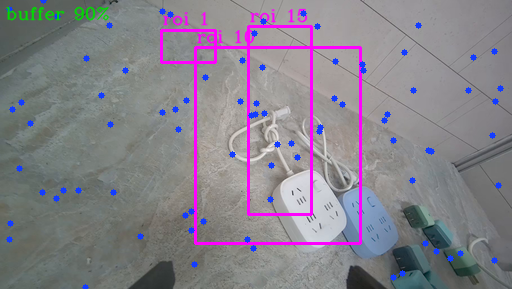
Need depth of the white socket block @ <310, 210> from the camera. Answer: The white socket block @ <310, 210> sits about 26.2 centimeters away.
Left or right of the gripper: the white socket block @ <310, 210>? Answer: The answer is right.
